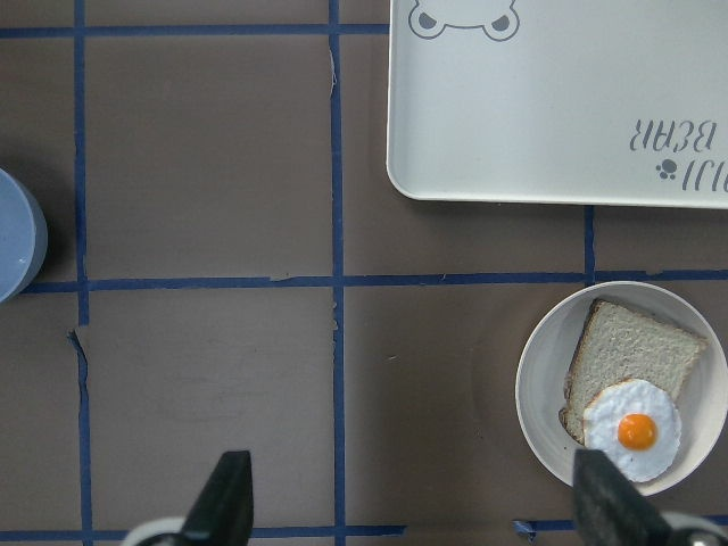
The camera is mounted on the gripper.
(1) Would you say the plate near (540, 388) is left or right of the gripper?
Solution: Right.
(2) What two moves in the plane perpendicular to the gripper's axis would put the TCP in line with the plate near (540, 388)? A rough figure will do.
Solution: Right by 15 cm; down by 8 cm.
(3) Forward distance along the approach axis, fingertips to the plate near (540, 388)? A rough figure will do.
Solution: 33 cm.
